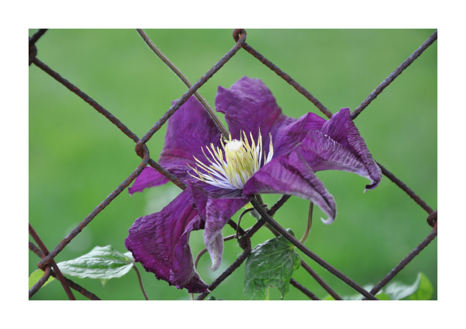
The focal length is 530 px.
**Question:** Across, is the dark purple petal located at x=168, y=243 bigger than 1 cm?
**Answer:** yes

**Question:** Along whichever side is longest, how long is the flower center located at x=233, y=162? Roughly is fine.
**Answer:** roughly 3 cm

**Question:** Estimate the real-world distance between the brown vine stem located at x=184, y=81 and the flower center located at x=233, y=162. Roughly is fine.
**Answer:** roughly 3 cm

